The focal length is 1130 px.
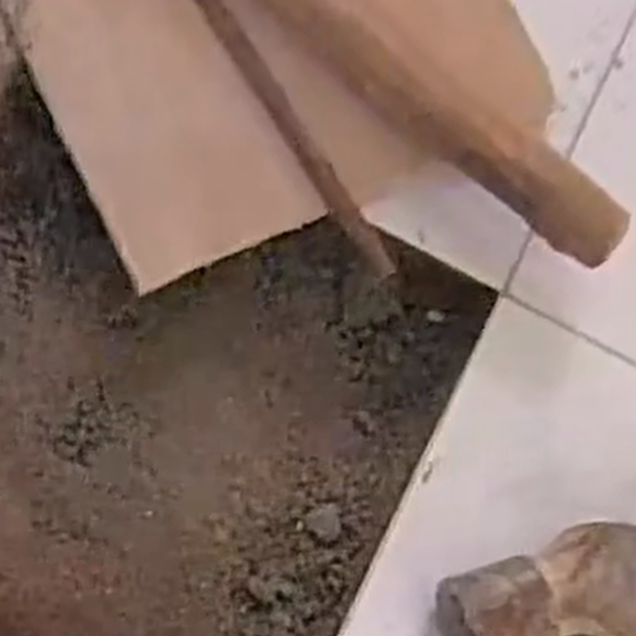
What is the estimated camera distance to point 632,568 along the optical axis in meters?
0.48

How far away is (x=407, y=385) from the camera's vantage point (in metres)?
0.55

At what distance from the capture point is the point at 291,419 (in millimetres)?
538

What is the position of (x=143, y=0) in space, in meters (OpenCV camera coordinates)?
(-0.080, -0.143, 0.521)

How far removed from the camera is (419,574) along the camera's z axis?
502mm

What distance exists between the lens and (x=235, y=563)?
0.51m

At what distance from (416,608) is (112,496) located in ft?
0.47

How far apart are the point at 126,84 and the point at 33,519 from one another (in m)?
0.20

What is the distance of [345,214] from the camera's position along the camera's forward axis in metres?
0.52

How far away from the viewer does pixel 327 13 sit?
1.668 ft

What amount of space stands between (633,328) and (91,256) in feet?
0.84

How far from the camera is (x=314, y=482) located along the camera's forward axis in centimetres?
53.1

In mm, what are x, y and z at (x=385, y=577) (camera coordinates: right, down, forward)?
(30, 115, 499)

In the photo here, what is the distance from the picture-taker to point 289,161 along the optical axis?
0.52 m

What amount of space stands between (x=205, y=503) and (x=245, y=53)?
204mm

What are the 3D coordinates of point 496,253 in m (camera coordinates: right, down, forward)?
(0.082, -0.029, 0.544)

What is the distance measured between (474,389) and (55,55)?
0.24 m

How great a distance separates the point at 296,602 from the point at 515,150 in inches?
8.64
